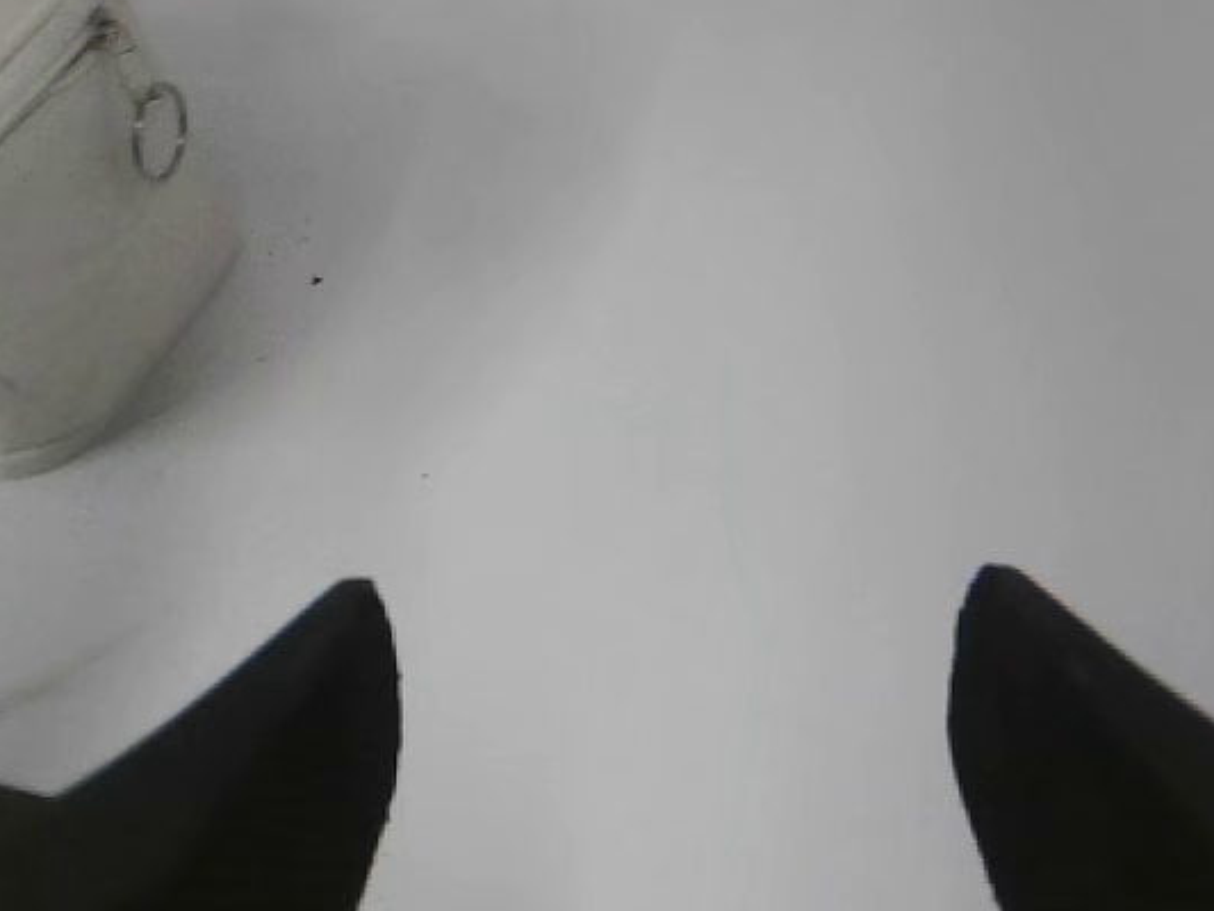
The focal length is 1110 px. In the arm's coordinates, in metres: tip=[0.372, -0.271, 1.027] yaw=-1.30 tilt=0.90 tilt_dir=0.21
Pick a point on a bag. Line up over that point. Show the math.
Bag: at (62, 269)
Spot straight below the gripper: (605, 882)
Gap right in the picture ≈ -0.153 m
Gap up in the picture ≈ 0.148 m
Picture right, in the arm's axes = (cos(yaw), sin(yaw)) = (cos(-1.30), sin(-1.30)) = (0.267, -0.964)
Picture up, in the arm's axes = (-sin(yaw), cos(yaw)) = (0.964, 0.267)
Move = gap right · picture right + gap up · picture up = -0.153 · (0.267, -0.964) + 0.148 · (0.964, 0.267) = (0.102, 0.187) m
Target = tip + move = (0.372, -0.271) + (0.102, 0.187) = (0.474, -0.084) m
Length of the move = √(0.102² + 0.187²) = 0.213 m
Lined up to begin with (within 0.02 m)? 0.213 ≥ 0.02, so no
